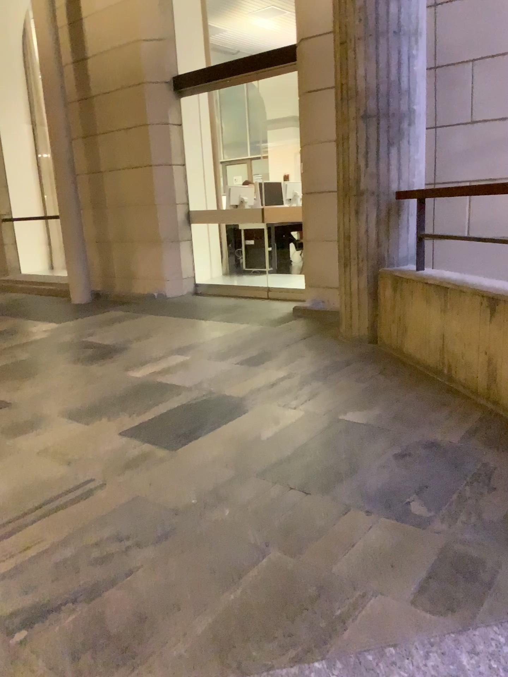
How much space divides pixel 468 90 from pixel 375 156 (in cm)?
107

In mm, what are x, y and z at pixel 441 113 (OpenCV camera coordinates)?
(1320, -1519, 3936)

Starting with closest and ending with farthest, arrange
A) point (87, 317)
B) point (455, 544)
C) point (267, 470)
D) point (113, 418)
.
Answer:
point (455, 544) < point (267, 470) < point (113, 418) < point (87, 317)

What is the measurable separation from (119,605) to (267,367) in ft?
6.41

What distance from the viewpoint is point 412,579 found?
137cm

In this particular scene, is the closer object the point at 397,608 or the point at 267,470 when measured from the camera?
the point at 397,608

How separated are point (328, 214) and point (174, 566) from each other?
3489 mm

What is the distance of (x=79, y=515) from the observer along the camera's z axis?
1.75 m

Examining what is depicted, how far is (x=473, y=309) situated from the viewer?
8.30 ft

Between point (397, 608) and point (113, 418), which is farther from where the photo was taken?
point (113, 418)

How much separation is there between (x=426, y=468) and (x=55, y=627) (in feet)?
4.06

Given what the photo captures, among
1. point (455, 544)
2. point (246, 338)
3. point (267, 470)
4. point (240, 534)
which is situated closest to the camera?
point (455, 544)

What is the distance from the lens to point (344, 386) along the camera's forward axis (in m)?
2.82

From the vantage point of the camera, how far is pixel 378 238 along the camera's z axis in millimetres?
3398

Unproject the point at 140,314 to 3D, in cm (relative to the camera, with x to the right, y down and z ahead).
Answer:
(-98, -14, 492)

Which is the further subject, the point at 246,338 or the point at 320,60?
the point at 320,60

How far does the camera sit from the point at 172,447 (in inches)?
87.5

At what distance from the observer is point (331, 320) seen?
4355 mm

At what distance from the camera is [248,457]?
2.09 m

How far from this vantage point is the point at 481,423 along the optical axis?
7.43 ft

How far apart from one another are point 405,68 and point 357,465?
2442 millimetres

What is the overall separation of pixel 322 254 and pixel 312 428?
2552 millimetres

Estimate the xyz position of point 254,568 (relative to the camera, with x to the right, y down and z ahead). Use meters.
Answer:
(0.00, 0.61, 1.45)
